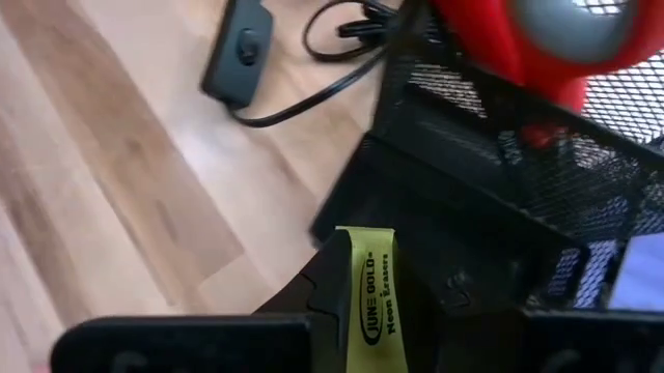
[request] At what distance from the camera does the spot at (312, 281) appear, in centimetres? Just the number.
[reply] 7.1
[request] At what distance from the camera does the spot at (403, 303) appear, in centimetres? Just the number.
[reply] 8.2
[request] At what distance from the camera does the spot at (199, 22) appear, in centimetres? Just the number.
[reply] 20.8
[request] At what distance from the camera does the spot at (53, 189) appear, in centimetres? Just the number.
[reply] 17.7
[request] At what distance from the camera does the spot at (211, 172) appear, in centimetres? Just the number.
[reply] 18.1
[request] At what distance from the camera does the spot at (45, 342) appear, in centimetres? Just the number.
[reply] 15.6
